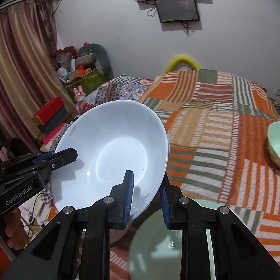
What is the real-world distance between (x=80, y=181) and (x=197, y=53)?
151.2 centimetres

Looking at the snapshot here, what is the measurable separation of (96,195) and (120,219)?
0.09m

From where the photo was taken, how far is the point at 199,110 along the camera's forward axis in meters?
0.40

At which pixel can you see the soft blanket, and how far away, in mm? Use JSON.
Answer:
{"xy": [223, 129], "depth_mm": 299}

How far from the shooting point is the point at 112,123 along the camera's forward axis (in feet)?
0.56

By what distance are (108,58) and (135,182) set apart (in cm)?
171.5

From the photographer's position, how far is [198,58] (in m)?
1.13

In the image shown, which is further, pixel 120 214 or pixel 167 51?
pixel 167 51

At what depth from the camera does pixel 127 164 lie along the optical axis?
15.3 cm

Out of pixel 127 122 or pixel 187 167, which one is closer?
pixel 127 122

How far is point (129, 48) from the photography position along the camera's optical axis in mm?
1306

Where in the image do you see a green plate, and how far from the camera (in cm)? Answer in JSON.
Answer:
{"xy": [158, 241], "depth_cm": 16.1}

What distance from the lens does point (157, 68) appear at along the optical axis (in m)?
1.40

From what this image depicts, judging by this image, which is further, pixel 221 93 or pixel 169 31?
pixel 169 31

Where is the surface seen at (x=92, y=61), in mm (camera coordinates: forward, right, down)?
(1361, -596, -971)

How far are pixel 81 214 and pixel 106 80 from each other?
5.804ft

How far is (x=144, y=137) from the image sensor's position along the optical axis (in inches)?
5.93

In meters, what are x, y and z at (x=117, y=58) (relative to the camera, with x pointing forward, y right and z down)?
(1.458, -0.290, -1.033)

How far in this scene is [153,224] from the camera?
7.11 inches
